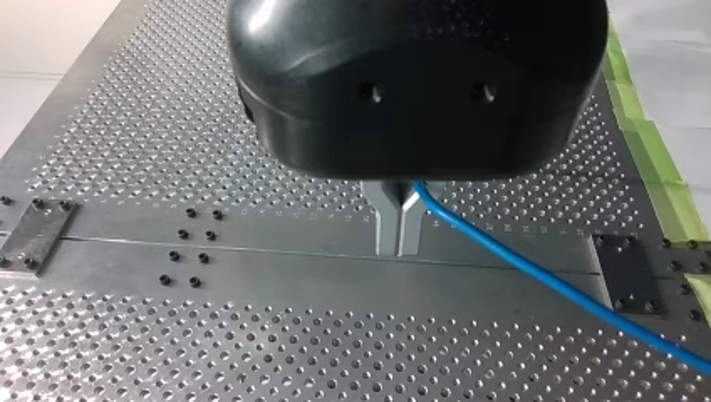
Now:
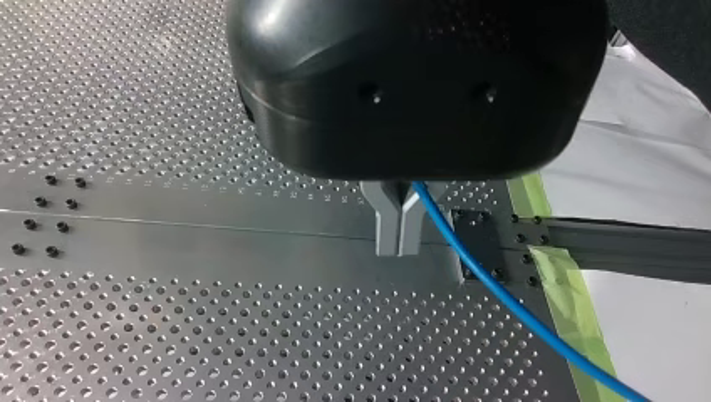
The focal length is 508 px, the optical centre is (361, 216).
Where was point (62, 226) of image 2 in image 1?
[203, 258]
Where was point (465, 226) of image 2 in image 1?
[610, 253]
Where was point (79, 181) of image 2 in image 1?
[216, 213]
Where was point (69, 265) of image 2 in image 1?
[211, 295]
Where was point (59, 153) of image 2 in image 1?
[197, 187]
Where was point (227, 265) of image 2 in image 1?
[358, 295]
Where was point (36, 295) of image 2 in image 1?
[182, 325]
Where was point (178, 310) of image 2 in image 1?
[314, 341]
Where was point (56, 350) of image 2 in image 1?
[202, 380]
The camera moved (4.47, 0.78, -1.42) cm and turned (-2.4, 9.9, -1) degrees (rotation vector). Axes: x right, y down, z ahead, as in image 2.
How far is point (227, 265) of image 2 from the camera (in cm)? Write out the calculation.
Match in image 1: (358, 295)
Lens distortion: small
Corrected for the turn = (358, 295) rotated by (2.4, -9.9, 1) degrees = (268, 274)
Parallax in x = 268 - 227 = 41 px
Pixels from centre = 268 - 361 = -93 px
Depth = (focal length · move right - pixels from centre · move ahead) / parallax = (508 · 4.47 - (-93) · (-1.42)) / 41 = (2270.76 - 132.06) / 41 = 2138.7 / 41 = 52.2 cm
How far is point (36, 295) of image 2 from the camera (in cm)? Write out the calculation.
Match in image 1: (182, 325)
Lens distortion: small
Corrected for the turn = (182, 325) rotated by (2.4, -9.9, 1) degrees = (76, 307)
Parallax in x = 76 - 36 = 40 px
Pixels from centre = 76 - 361 = -285 px
Depth = (focal length · move right - pixels from centre · move ahead) / parallax = (508 · 4.47 - (-285) · (-1.42)) / 40 = (2270.76 - 404.7) / 40 = 1866.06 / 40 = 46.7 cm
